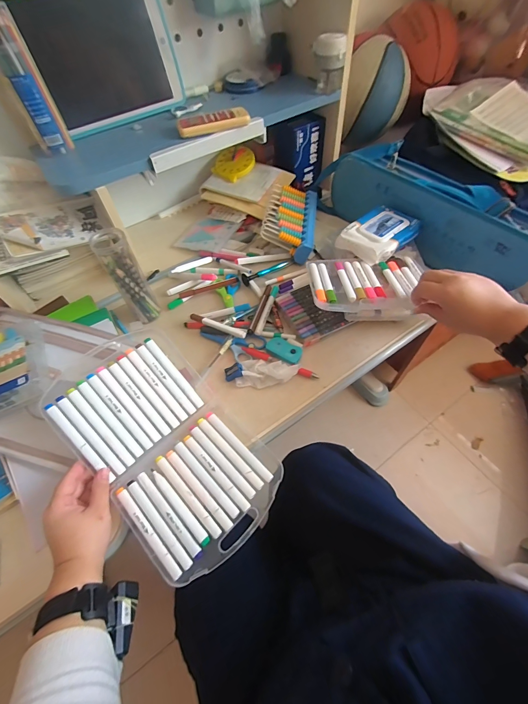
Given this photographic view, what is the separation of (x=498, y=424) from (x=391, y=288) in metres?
0.85

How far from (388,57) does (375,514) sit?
2.893 ft

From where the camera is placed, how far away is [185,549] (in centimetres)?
40.2

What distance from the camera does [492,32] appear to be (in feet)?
2.55

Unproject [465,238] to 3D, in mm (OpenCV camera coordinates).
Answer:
(365, -206, 562)

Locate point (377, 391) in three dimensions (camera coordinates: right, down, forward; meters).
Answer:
(0.389, 0.134, 1.057)

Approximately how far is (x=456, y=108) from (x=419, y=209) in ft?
1.04

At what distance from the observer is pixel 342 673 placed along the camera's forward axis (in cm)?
21.5

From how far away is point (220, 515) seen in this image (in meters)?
0.42

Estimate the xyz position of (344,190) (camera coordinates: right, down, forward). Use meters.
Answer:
(0.183, -0.369, 0.709)

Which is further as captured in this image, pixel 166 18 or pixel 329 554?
pixel 166 18

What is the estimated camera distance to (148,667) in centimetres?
76.0

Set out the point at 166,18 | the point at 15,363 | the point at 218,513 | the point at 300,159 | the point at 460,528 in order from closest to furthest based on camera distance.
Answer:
the point at 218,513
the point at 15,363
the point at 166,18
the point at 300,159
the point at 460,528

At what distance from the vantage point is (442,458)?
3.230ft

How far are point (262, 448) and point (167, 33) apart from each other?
77.3 centimetres

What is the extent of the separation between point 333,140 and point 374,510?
2.621ft

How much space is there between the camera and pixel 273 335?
1.874 feet

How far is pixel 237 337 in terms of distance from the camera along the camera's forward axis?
567 millimetres

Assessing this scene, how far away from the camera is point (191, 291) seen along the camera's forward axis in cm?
62.7

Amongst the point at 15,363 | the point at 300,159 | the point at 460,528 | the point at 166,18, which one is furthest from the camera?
the point at 460,528

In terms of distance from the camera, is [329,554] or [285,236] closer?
[329,554]

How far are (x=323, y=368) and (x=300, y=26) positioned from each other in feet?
2.37

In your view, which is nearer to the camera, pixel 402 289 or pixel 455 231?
pixel 402 289
